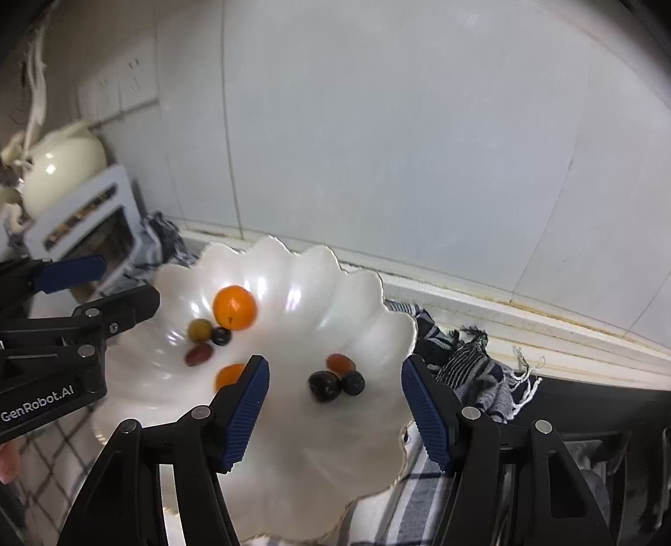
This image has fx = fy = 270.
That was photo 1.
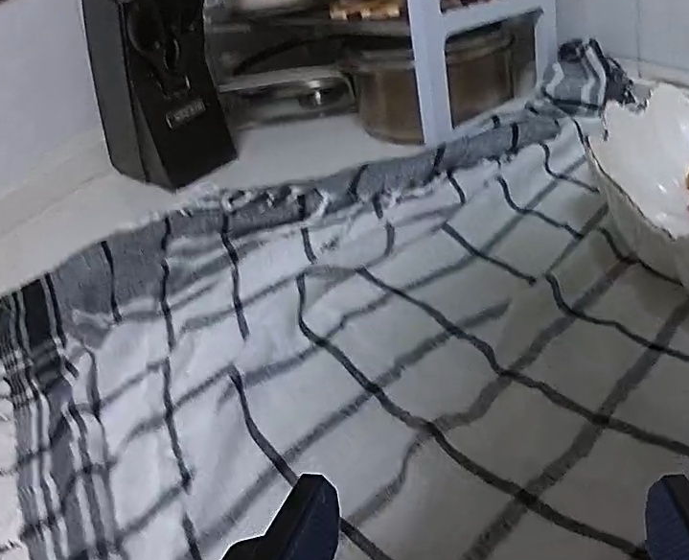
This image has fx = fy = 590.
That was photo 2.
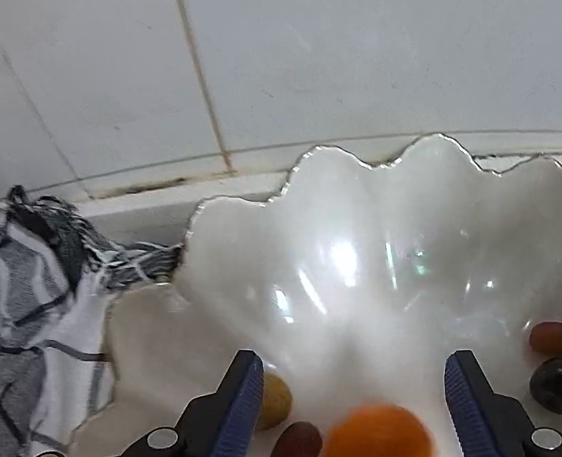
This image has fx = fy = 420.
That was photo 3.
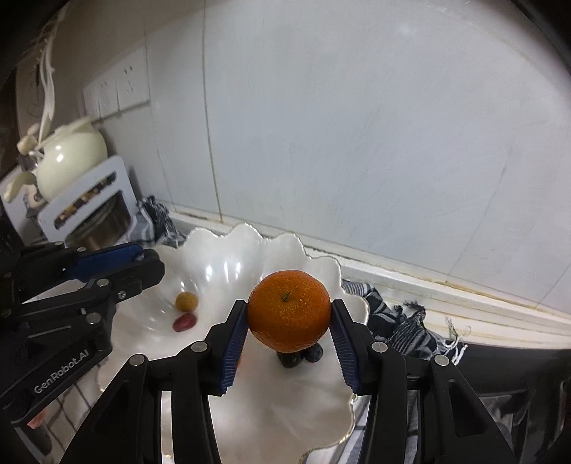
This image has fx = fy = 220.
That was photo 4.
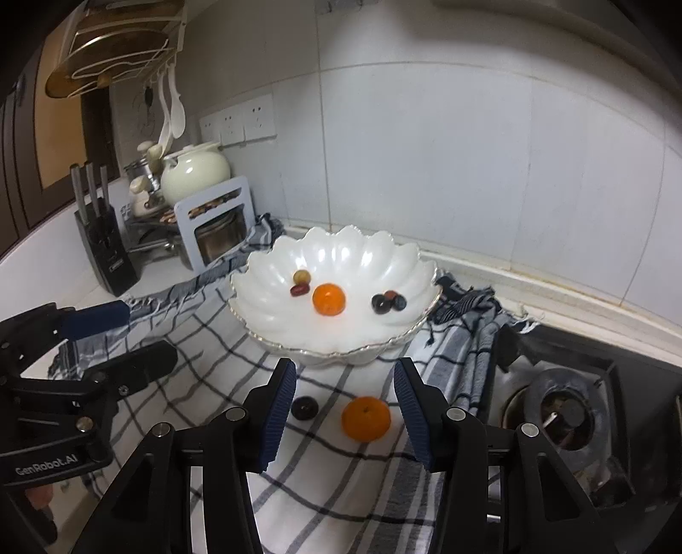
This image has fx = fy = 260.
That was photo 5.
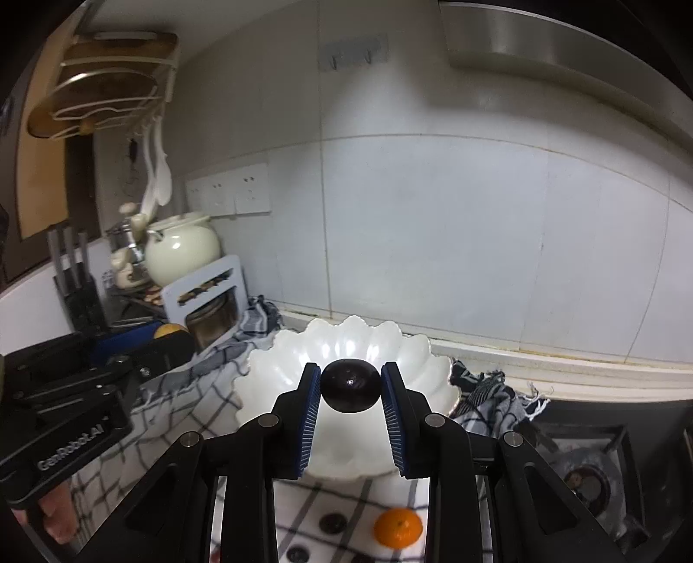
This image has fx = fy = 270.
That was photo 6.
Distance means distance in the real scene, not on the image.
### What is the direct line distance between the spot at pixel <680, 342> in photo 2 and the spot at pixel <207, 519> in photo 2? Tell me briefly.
Somewhere around 9.7 inches.

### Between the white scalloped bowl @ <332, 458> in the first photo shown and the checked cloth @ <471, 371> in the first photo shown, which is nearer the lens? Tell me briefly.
Closer: the white scalloped bowl

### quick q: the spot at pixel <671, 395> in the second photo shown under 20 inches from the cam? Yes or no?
Yes

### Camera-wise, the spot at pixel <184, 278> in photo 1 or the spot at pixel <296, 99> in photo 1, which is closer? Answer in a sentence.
The spot at pixel <296, 99> in photo 1 is nearer.

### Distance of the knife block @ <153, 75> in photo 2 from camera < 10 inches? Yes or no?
No

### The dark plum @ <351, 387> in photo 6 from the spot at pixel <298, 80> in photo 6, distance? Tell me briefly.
Approximately 17.6 inches.

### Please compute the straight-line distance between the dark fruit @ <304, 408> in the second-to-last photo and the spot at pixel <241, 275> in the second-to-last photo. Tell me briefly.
8.4 inches

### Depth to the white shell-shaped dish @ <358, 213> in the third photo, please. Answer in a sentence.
It's roughly 8.3 inches from the lens.

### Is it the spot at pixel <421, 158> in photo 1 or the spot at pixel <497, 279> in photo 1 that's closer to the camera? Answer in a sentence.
The spot at pixel <421, 158> in photo 1 is closer.

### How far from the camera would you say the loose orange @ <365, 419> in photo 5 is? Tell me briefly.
Somewhere near 8.4 inches.

